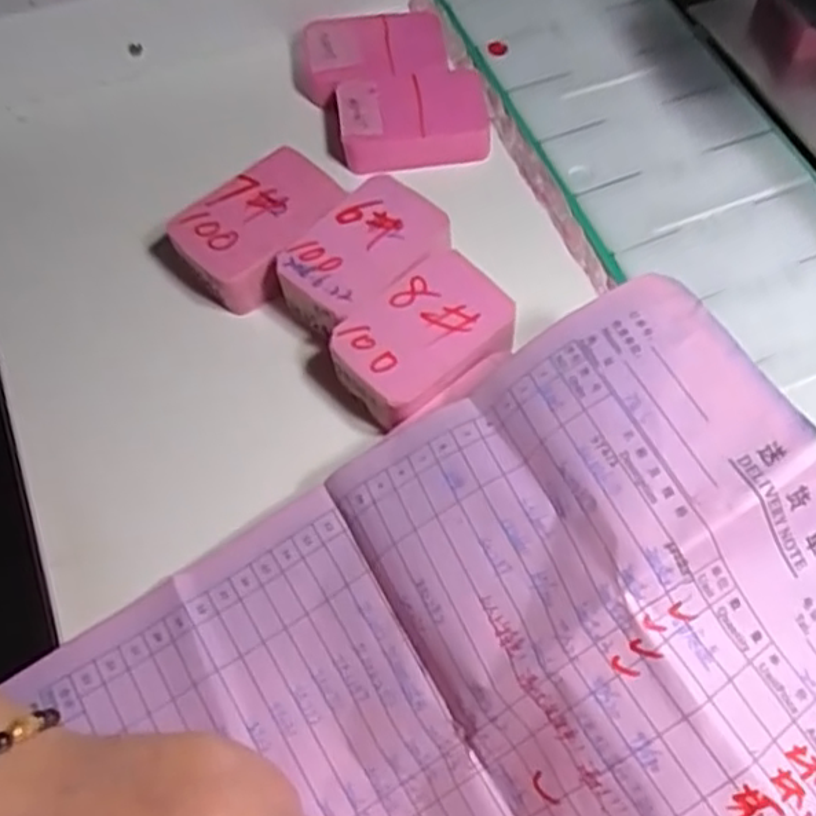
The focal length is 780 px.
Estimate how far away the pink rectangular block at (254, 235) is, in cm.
35.1
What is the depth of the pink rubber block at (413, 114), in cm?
38.9
